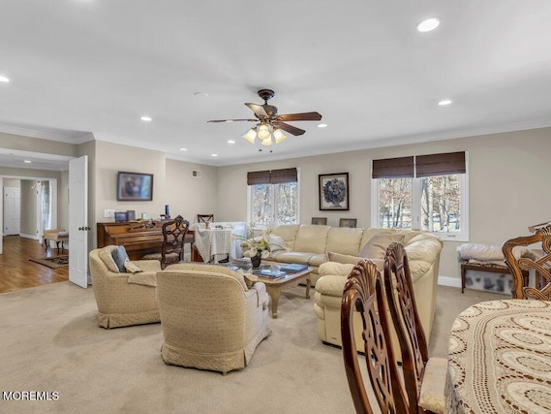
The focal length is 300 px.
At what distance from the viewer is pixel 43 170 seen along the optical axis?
28.6ft

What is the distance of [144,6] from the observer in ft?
5.92

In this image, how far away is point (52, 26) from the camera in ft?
6.58

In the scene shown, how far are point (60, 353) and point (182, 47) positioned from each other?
2.81 meters

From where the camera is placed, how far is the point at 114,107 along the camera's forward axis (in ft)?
11.8

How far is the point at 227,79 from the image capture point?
2.79 meters

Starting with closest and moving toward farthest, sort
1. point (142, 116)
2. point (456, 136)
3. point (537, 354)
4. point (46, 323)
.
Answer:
1. point (537, 354)
2. point (46, 323)
3. point (142, 116)
4. point (456, 136)

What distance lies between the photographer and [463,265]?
4.39 metres

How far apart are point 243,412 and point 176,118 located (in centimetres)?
352

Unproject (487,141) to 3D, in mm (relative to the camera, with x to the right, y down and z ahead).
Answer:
(3233, -1004, 4590)

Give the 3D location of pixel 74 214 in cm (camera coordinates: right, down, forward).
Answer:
(-333, 13, 491)

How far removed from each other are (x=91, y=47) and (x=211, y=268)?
6.27 feet

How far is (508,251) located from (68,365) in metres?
3.24

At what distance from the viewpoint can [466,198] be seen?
479 centimetres

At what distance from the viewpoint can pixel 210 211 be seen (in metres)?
7.95

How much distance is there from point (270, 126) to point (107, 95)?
179 centimetres

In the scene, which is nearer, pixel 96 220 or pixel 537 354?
pixel 537 354

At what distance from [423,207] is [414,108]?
2137 millimetres

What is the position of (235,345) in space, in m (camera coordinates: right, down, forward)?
(-0.31, 1.09, 2.35)

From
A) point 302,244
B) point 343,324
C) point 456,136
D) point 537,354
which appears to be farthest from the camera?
point 302,244

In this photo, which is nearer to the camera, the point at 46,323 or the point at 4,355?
the point at 4,355

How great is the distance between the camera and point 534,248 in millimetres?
4325

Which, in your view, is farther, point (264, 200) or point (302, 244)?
point (264, 200)
